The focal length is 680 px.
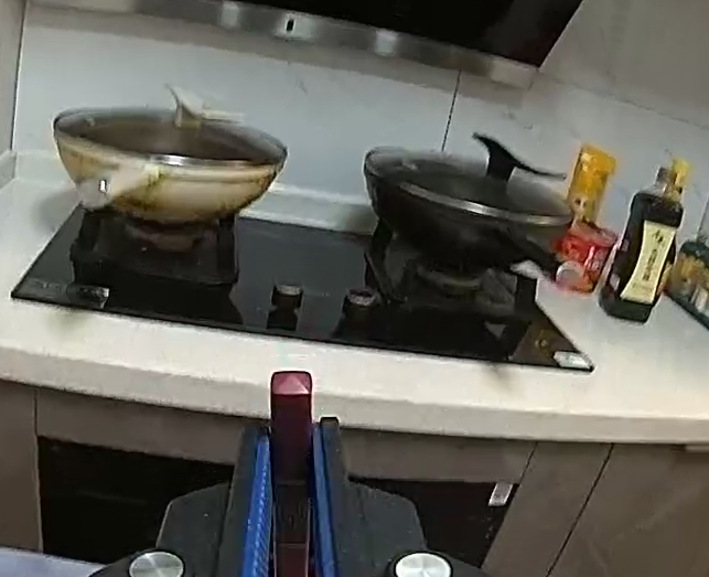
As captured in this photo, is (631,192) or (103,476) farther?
(631,192)

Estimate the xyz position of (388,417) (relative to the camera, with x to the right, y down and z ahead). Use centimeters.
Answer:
(3.9, 14.2, 74.1)

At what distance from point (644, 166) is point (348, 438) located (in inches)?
37.49

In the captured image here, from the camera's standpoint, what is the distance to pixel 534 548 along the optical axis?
899 mm

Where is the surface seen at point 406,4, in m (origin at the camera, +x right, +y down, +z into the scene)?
(0.091, -0.461, 1.041)

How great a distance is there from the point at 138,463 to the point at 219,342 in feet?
0.57

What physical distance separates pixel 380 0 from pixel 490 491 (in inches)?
30.07

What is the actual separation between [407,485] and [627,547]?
0.42m

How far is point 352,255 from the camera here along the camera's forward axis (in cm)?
109.7

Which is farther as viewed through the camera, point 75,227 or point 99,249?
point 75,227

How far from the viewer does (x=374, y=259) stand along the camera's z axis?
1086 millimetres

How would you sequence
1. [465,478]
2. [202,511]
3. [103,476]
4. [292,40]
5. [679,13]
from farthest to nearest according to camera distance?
[679,13]
[292,40]
[465,478]
[103,476]
[202,511]

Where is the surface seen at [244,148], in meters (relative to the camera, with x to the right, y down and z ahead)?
(-0.144, -0.185, 0.875)

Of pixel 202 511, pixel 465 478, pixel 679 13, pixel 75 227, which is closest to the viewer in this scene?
pixel 202 511

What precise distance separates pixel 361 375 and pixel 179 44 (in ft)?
2.27

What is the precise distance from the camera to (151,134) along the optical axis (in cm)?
81.0

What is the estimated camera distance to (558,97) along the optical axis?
125.0 centimetres

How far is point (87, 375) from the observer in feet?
2.18

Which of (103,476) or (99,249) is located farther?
(99,249)

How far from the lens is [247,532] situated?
92 millimetres

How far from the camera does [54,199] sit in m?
1.06

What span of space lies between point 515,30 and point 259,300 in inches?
25.07

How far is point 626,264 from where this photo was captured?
3.614 feet
